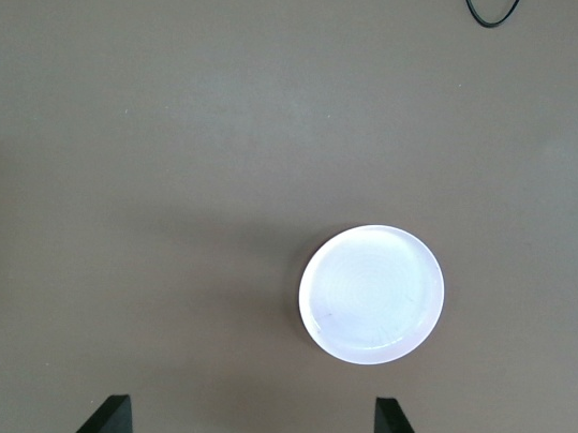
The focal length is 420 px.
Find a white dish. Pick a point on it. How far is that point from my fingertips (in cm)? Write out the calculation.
Where the fingertips would meet: pixel (257, 407), depth ≈ 16.4 cm
White dish: pixel (371, 289), depth ≈ 53.5 cm
Ahead = object depth - fingertip depth = 53.5 - 16.4 = 37.1 cm
Right of the fingertips ≈ 12.3 cm
Down from the fingertips ≈ -1.7 cm
Total distance = sqrt(ahead^2 + right^2 + down^2) = sqrt(37.1^2 + 12.3^2 + (-1.7)^2) = 39.1 cm
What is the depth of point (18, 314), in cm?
54.0
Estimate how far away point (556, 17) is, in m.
0.478
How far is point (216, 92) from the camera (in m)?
0.487
